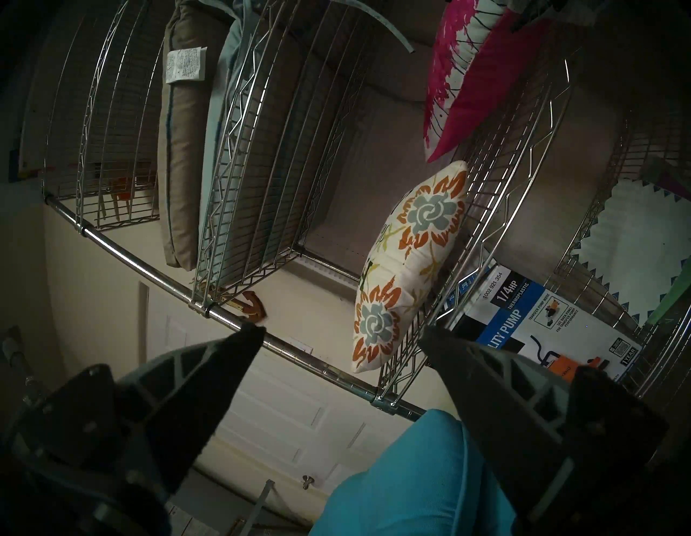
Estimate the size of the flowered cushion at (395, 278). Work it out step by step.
True size ≈ 31.1 cm
Endpoints: (352, 366), (454, 162)
Size in pixels = √((454 − 352)² + (366 − 162)²) = 228 px
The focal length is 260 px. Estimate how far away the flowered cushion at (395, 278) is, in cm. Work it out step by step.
Depth = focal length × true size / size in pixels = 260 × 31.1 / 228 = 35.5 cm
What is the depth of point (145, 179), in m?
0.87
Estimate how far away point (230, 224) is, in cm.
44.3
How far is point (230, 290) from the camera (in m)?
0.55
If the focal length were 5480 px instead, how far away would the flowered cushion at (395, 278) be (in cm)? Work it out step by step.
Depth = focal length × true size / size in pixels = 5480 × 31.1 / 228 = 747.5 cm
